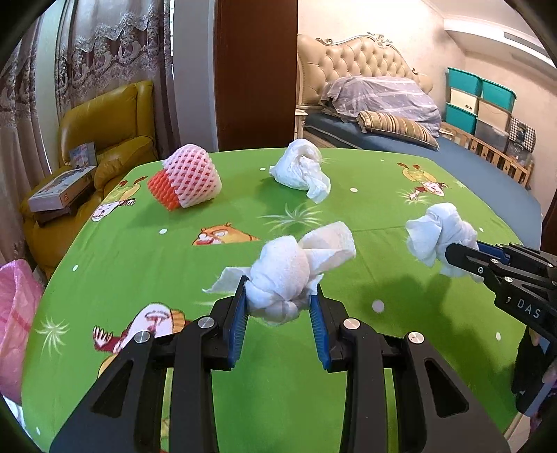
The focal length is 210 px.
How far is pixel column 436, row 311 from me, looking through this camera?
Options: 8.5 cm | 15.3 cm | 4.7 cm
=> 15.3 cm
How far is pixel column 249, row 138 from me, looking through this camera?
Options: 69.2 cm | 143.4 cm | 16.1 cm | 33.4 cm
=> 69.2 cm
How far is pixel column 416, row 301 from me, looking through this camera?
Options: 30.7 cm | 16.5 cm | 57.1 cm | 8.9 cm
=> 16.5 cm
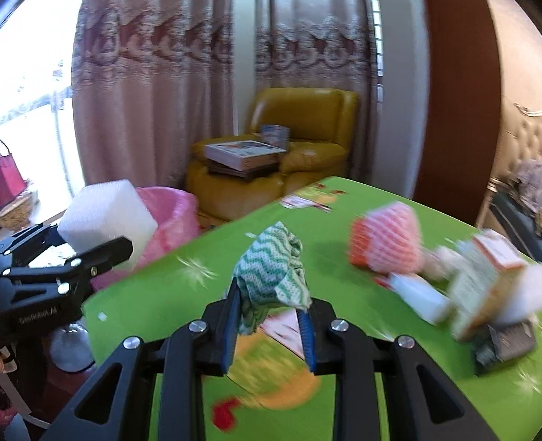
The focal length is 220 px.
How far is pixel column 121, row 79 from me, looking through this camera?
Options: 132.1 cm | 217.2 cm | 80.4 cm | 48.9 cm
=> 80.4 cm
How far is pixel column 244, row 242 from me, looking through this camera?
Options: 31.5 cm | 59.4 cm | 112.2 cm
=> 31.5 cm
How far is pixel column 437, row 115 from me, looking through this camera?
Options: 48.4 cm | 95.9 cm
=> 48.4 cm
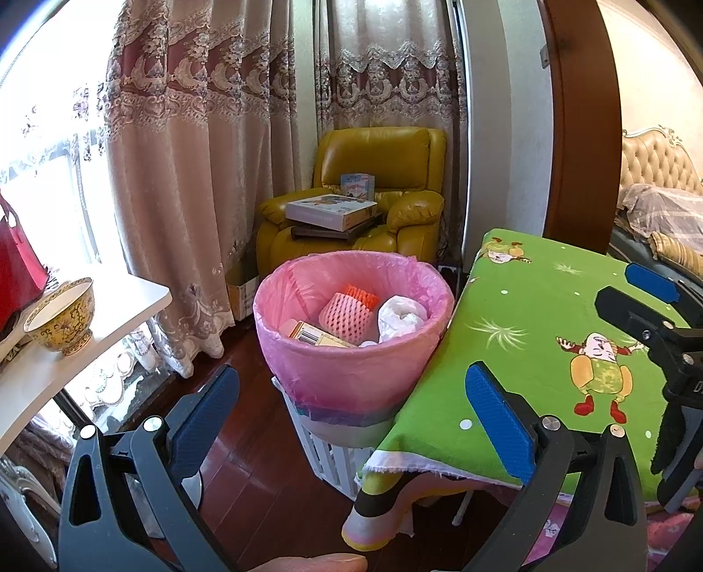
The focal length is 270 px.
How far is pixel column 336, row 211 from me, looking through this camera?
Options: 70.5 cm | 165.2 cm | 107.9 cm | 252.7 cm
=> 107.9 cm
How far is pixel column 493, row 390 from me, looking through this camera?
Options: 1.8 cm | 5.0 cm | 8.5 cm | 3.0 cm
=> 8.5 cm
How far is pixel column 303, row 454 from me, looking through this camera?
Options: 80.3 cm | 135.6 cm | 47.6 cm | 28.2 cm
=> 80.3 cm
